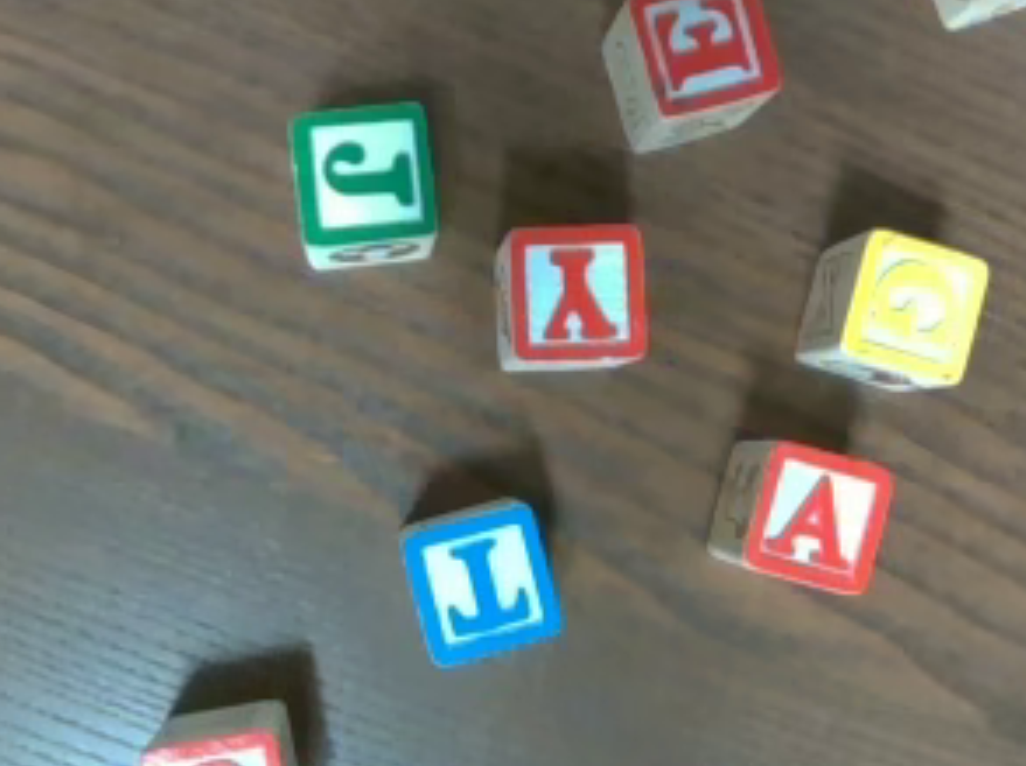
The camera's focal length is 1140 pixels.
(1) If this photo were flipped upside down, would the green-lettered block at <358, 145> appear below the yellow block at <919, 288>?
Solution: Yes
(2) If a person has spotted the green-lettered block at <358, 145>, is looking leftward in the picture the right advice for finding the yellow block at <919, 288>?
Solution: No
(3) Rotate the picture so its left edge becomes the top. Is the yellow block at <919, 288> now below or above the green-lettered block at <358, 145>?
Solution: Below
